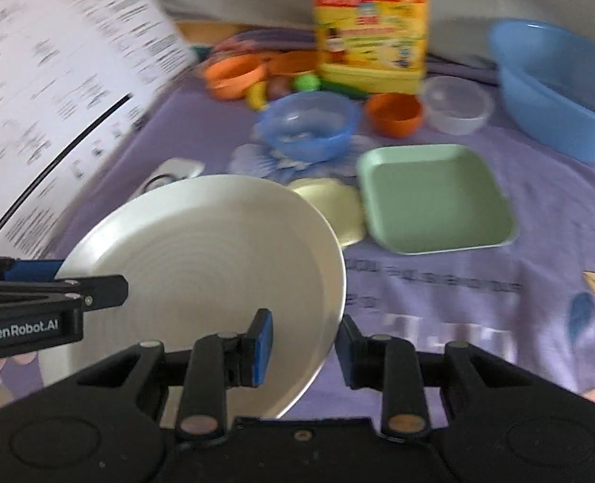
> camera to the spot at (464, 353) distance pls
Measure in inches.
3.2 in
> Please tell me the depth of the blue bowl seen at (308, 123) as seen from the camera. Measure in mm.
415 mm
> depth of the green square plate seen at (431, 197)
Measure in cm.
33.1 cm
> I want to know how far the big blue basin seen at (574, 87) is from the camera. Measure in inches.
16.0 in
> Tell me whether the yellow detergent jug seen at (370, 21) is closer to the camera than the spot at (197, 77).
yes
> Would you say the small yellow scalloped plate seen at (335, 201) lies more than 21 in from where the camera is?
no
